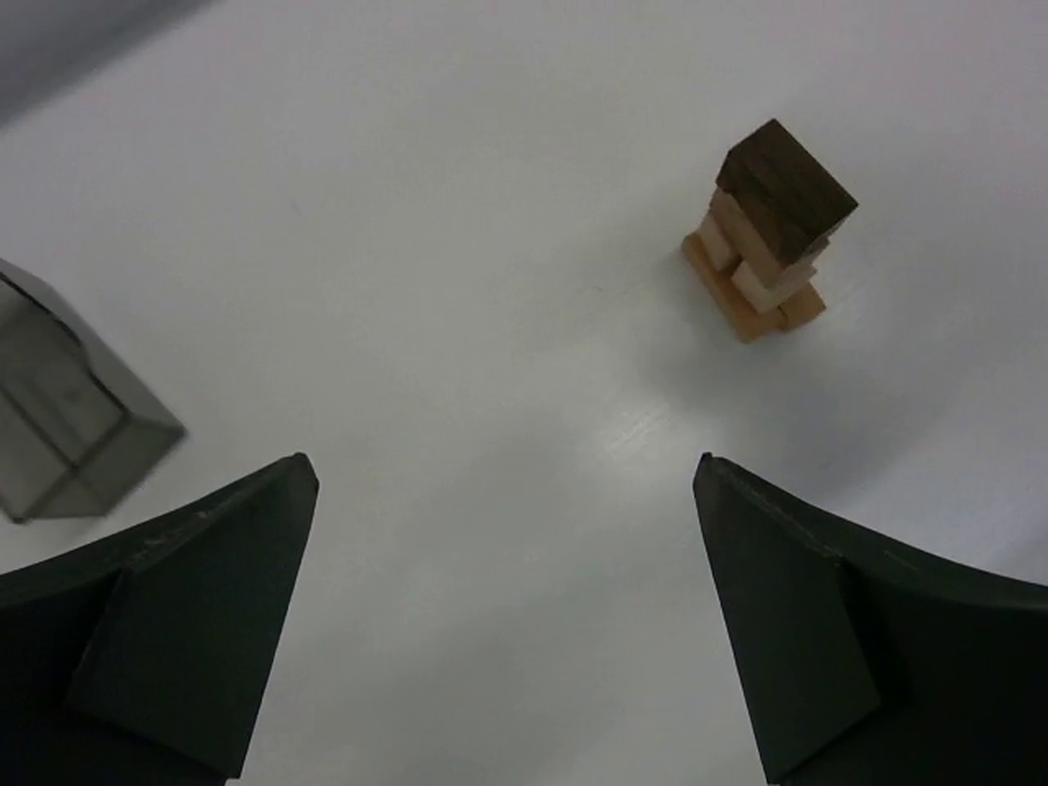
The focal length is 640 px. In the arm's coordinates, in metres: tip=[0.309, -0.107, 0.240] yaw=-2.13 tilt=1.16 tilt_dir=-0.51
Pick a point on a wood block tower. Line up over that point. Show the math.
Wood block tower: at (776, 205)
Spot straight below the gripper: (565, 538)
Offset right in the image ≈ 0.111 m
Offset up in the image ≈ 0.146 m
Image right, in the arm's axes = (cos(yaw), sin(yaw)) = (cos(-2.13), sin(-2.13)) = (-0.531, -0.848)
Image up, in the arm's axes = (-sin(yaw), cos(yaw)) = (0.848, -0.531)
Move = offset right × image right + offset up × image up = 0.111 × (-0.531, -0.848) + 0.146 × (0.848, -0.531) = (0.065, -0.172) m
Goal = tip + move = (0.309, -0.107) + (0.065, -0.172) = (0.374, -0.279) m
Length of the move = √(0.065² + (-0.172)²) = 0.184 m
Lined up before moving (within 0.02 m)? 0.184 ≥ 0.02, so no
